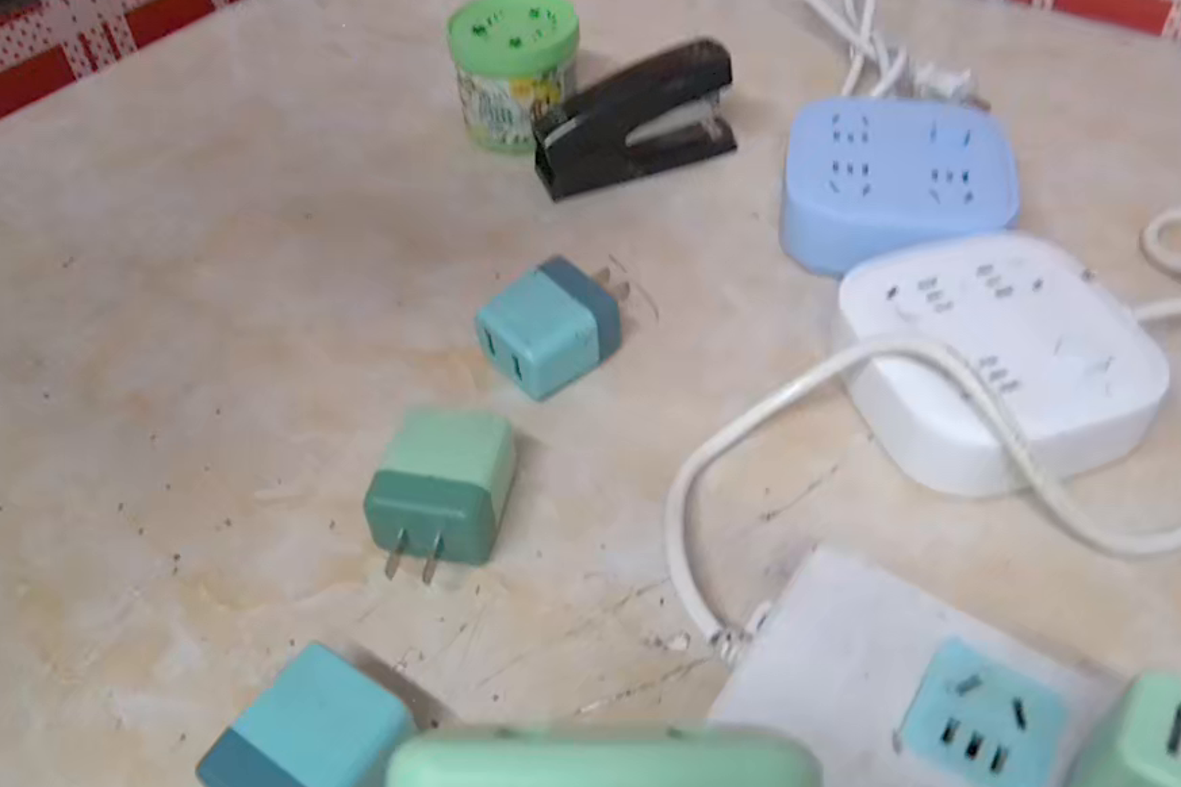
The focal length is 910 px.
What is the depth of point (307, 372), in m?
0.38
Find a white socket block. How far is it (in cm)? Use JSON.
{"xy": [1001, 298], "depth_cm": 34.4}
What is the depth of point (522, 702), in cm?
28.0
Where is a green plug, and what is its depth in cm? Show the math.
Location: (443, 479)
Edges: (420, 553), (461, 411)
Apparent size = sqrt((461 - 420)^2 + (553 - 411)^2) = 148 px
True size ≈ 4.9 cm
Depth = focal length * true size / apparent size = 910 * 4.9 / 148 = 30.1 cm
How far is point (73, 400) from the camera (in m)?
0.38
